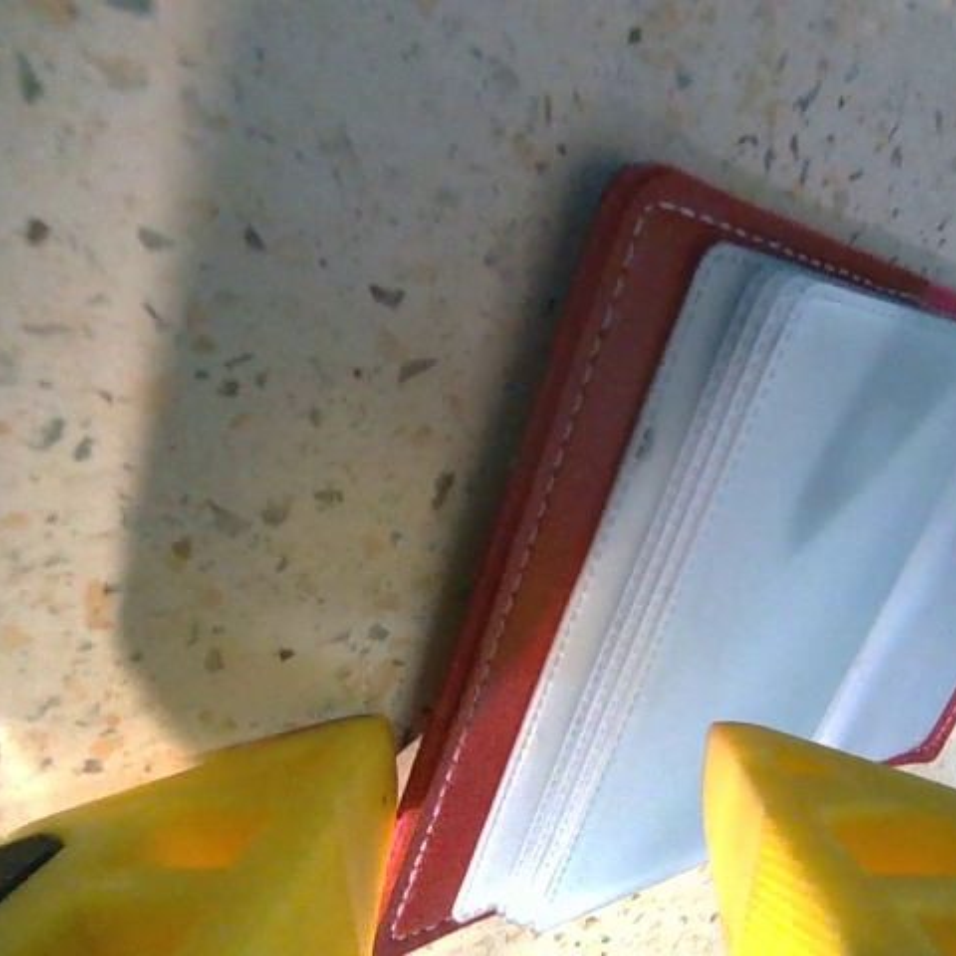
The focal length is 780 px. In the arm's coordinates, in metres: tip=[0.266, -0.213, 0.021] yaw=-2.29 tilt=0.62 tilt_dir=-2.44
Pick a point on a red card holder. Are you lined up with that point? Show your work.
Red card holder: at (660, 220)
Where the gripper would land, going straight down: (539, 750)
Offset right in the image ~ 0.015 m
Offset up in the image ~ 0.061 m
Image right, in the arm's axes = (cos(yaw), sin(yaw)) = (cos(-2.29), sin(-2.29)) = (-0.659, -0.752)
Image up, in the arm's axes = (-sin(yaw), cos(yaw)) = (0.752, -0.659)
Move = offset right * image right + offset up * image up = 0.015 * (-0.659, -0.752) + 0.061 * (0.752, -0.659) = (0.036, -0.051) m
Goal = tip + move = (0.266, -0.213) + (0.036, -0.051) = (0.302, -0.264) m
Distance to move = sqrt(0.036**2 + (-0.051)**2) = 0.062 m
Lined up (within 0.02 m)? 0.062 >= 0.02, so no
